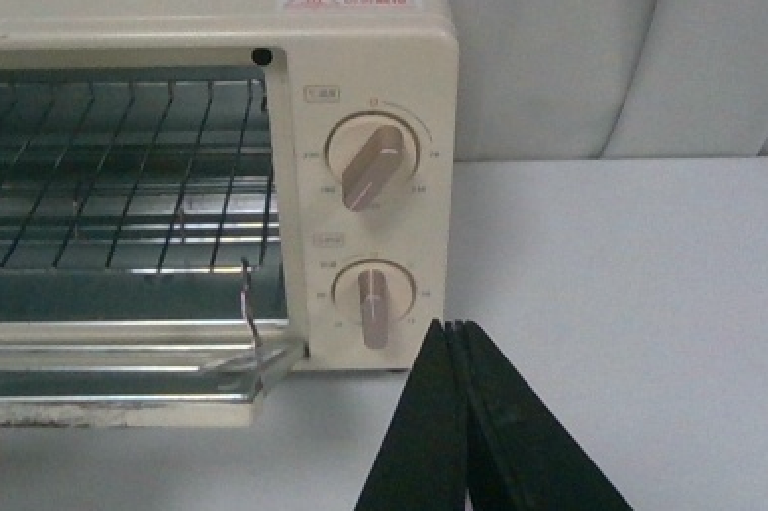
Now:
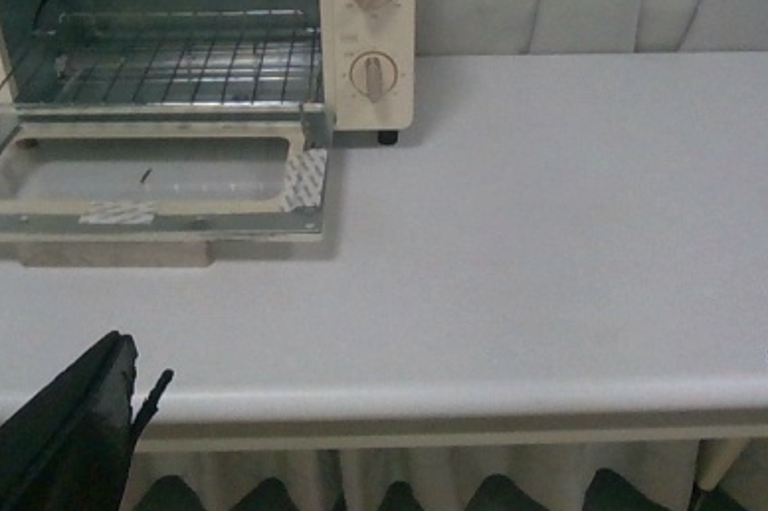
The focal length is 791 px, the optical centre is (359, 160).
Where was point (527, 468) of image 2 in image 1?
hidden
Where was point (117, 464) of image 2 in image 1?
on the gripper
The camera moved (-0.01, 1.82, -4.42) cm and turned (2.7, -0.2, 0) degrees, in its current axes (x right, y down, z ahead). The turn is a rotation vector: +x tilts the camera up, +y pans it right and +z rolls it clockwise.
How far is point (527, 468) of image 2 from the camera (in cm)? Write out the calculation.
Match in image 1: hidden, so can't triangulate
Depth ≈ 102.3 cm
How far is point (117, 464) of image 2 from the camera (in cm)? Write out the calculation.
Match in image 1: it moves with the camera, so can't triangulate
Depth ≈ 9.2 cm
